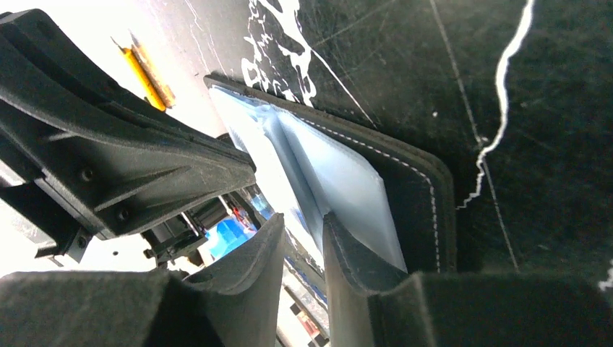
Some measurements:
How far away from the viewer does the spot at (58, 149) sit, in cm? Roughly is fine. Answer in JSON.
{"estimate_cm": 14}

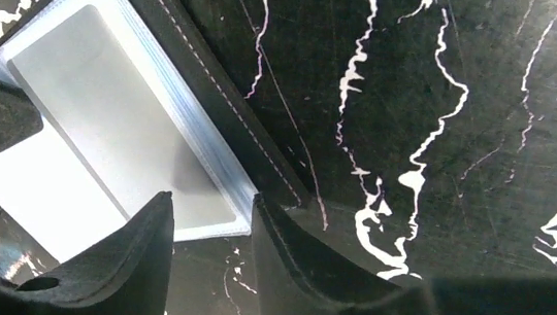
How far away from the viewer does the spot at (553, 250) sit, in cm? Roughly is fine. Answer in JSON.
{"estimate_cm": 14}

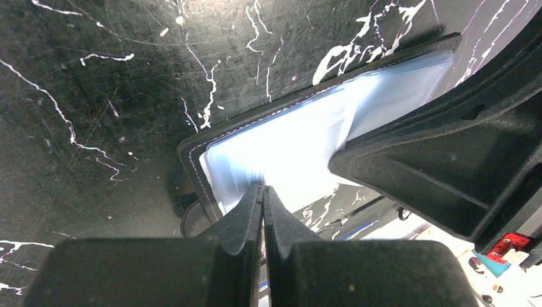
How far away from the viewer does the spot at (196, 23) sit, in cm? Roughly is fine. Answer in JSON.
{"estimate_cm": 8}

